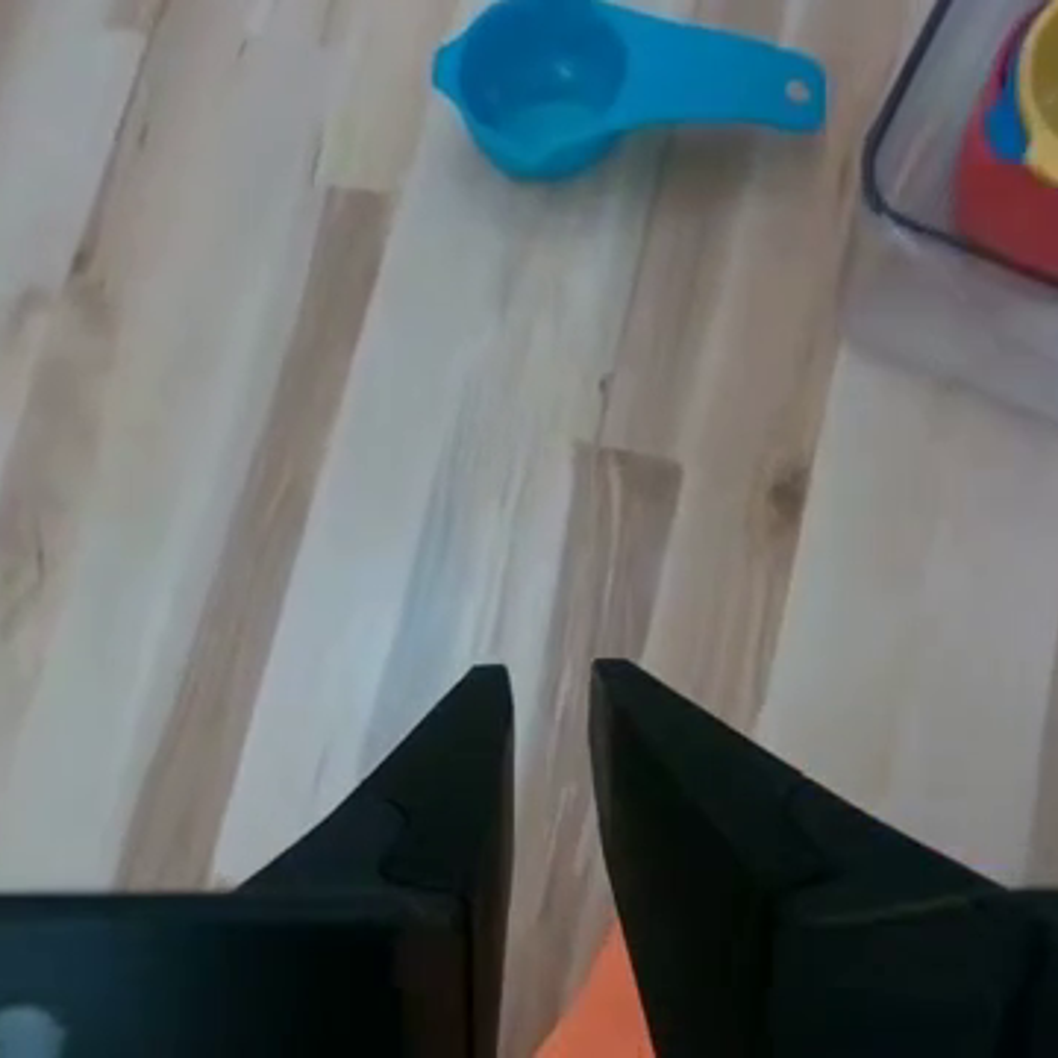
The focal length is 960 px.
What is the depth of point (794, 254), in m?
0.351
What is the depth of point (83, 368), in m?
0.387
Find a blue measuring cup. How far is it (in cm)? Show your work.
Position in the image: (562, 72)
Endpoints: (439, 89), (824, 89)
Size in the image = 824 - 439 = 385 px
Physical size: about 13.9 cm
Distance = focal length * physical size / size in the image = 960 * 13.9 / 385 = 34.7 cm
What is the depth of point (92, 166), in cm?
40.4
